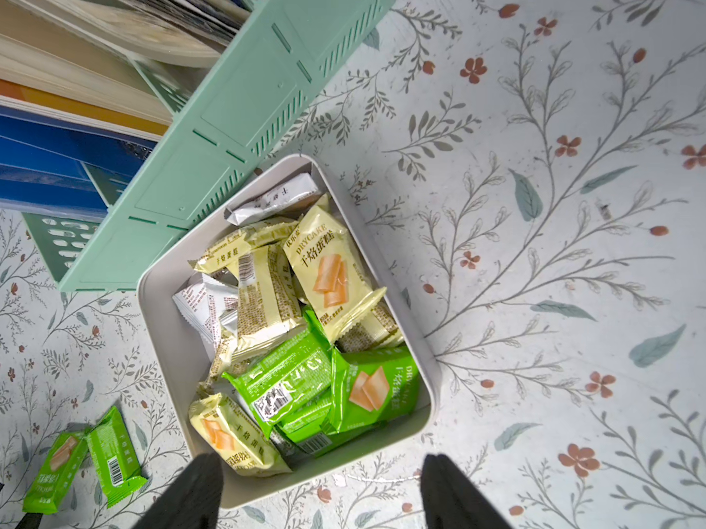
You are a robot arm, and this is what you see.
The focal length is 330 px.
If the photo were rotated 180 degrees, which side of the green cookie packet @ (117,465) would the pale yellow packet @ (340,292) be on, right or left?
Left
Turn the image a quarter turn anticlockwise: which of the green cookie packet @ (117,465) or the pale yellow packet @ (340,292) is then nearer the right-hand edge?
The green cookie packet
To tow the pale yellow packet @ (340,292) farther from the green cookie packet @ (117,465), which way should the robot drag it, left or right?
Right
